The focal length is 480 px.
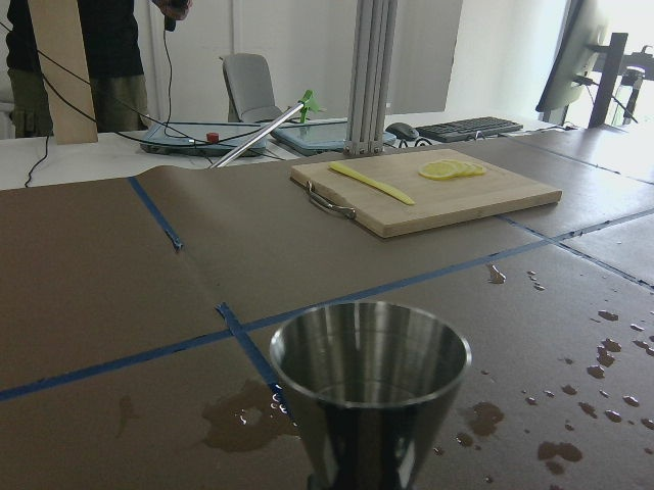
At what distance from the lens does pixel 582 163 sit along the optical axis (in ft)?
2.989

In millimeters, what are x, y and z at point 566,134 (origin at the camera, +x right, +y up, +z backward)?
(585, 278, -1161)

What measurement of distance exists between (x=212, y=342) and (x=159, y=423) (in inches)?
3.19

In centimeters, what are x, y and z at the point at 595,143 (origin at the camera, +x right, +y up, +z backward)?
(61.3, 23.9, -108.6)

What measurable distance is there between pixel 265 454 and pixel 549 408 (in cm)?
19.4

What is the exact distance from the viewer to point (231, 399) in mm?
312

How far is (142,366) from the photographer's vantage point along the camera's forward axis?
333 mm

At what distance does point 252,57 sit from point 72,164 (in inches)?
53.10

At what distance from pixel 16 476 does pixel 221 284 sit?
0.707ft

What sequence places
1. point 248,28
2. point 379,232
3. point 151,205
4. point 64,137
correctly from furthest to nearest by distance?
point 248,28 → point 64,137 → point 151,205 → point 379,232

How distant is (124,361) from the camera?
33.6 cm

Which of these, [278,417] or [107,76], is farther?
[107,76]

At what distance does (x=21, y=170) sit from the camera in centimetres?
96.0

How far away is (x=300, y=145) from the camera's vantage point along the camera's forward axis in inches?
47.07

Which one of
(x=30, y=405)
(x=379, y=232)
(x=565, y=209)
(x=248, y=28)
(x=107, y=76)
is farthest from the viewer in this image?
(x=248, y=28)

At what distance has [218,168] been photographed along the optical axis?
2.399 feet

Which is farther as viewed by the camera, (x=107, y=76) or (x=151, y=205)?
(x=107, y=76)

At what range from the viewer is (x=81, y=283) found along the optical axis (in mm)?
422

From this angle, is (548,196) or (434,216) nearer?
(434,216)

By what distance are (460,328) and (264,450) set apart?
20.0 centimetres

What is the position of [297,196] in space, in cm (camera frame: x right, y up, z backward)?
(-4.0, 7.0, -64.8)

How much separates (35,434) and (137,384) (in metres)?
0.063

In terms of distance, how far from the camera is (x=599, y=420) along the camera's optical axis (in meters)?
0.317
